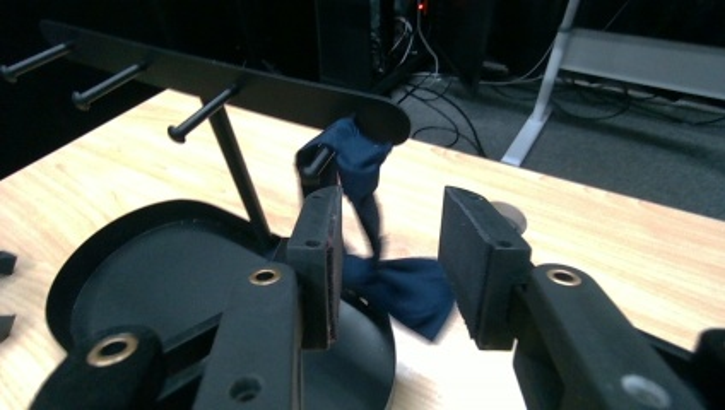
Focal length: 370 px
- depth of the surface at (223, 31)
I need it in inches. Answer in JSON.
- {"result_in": 56.7}
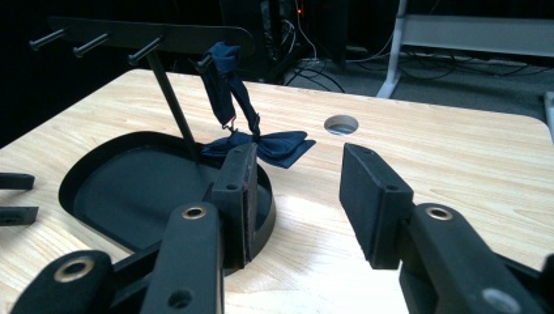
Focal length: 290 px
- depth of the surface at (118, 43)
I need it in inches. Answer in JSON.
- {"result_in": 11.1}
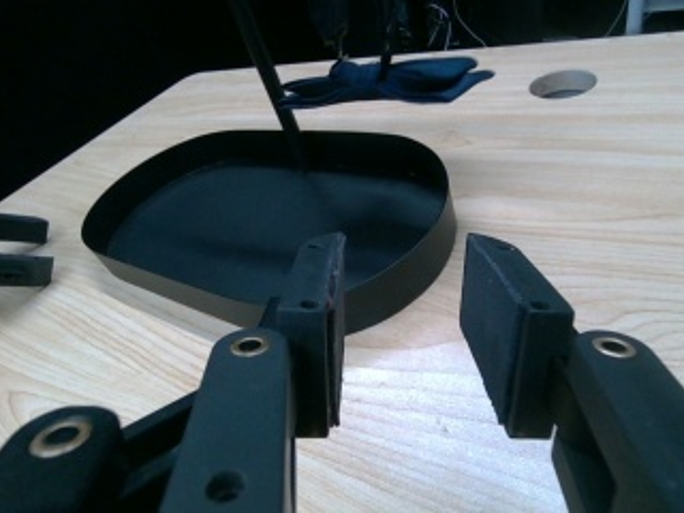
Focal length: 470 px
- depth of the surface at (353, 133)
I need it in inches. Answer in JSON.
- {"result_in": 12.9}
